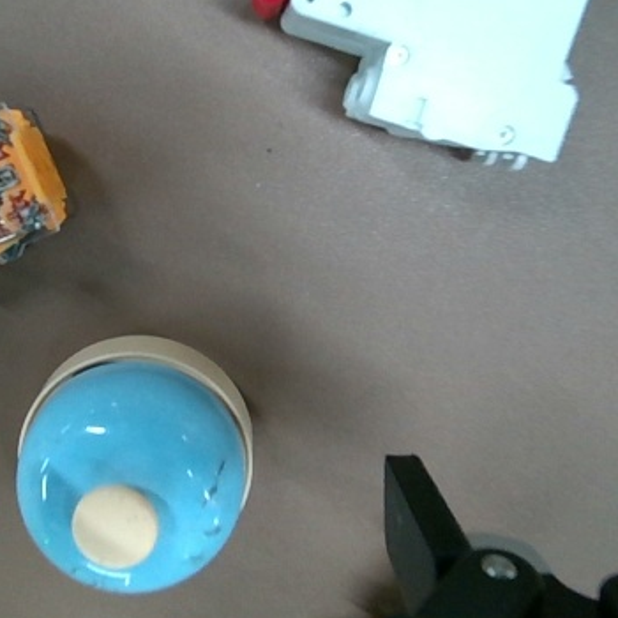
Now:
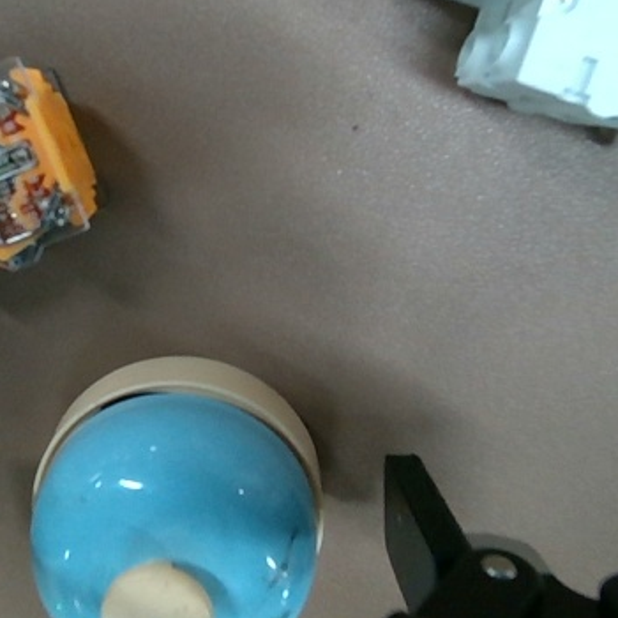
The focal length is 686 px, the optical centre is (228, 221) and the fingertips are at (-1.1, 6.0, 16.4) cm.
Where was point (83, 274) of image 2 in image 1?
[58, 269]
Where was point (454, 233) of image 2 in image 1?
[350, 232]
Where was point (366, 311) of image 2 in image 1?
[284, 295]
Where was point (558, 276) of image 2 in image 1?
[434, 264]
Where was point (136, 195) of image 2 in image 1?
[98, 205]
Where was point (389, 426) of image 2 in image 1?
[306, 387]
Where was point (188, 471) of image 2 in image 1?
[140, 420]
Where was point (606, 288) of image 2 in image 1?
[472, 273]
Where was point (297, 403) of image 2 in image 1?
[231, 371]
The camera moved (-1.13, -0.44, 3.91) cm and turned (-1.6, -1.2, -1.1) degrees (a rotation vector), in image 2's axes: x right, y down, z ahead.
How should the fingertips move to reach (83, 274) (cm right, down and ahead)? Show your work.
Same point in image 1: (58, 269)
Lens distortion: small
Corrected for the turn = (58, 269) rotated by (1.6, 1.2, 1.1) degrees = (73, 246)
Shift in y = 246 - 274 = -28 px
Pixels from centre = 246 - 221 = 25 px
Depth = (focal length * move down - pixels from centre * move ahead) / shift = (686 * (-0.44) - 25 * 3.91) / (-28) = (-301.84 - 97.75) / (-28) = -399.59 / (-28) = 14.3 cm
Right of the camera = (x - centre x) * depth / focal length = (83 - 228) * 14.3 / 686 = -3.0 cm
Down from the camera = (y - centre y) * depth / focal length = (274 - 221) * 14.3 / 686 = 1.1 cm
Offset = (right, down, depth) - fingertips = (-3.0, 1.1, 14.3) - (-1.1, 6.0, 16.4) = (-1.9, -4.9, -2.1) cm
Between the fingers? no
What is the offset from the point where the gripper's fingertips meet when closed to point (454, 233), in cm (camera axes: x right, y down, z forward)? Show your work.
Same point in image 1: (350, 232)
Lens distortion: small
Corrected for the turn = (350, 232) rotated by (1.6, 1.2, 1.1) degrees = (365, 215)
Shift in x = 365 - 454 = -89 px
Pixels from centre = 365 - 228 = 137 px
Depth = (focal length * move right - pixels from centre * move ahead) / shift = (686 * (-1.13) - 137 * 3.91) / (-89) = (-775.18 - 535.67) / (-89) = -1310.85 / (-89) = 14.7 cm
Right of the camera = (x - centre x) * depth / focal length = (454 - 228) * 14.7 / 686 = 4.8 cm
Down from the camera = (y - centre y) * depth / focal length = (233 - 221) * 14.7 / 686 = 0.3 cm
Offset = (right, down, depth) - fingertips = (4.8, 0.3, 14.7) - (-1.1, 6.0, 16.4) = (5.9, -5.7, -1.7) cm
Between the fingers? no
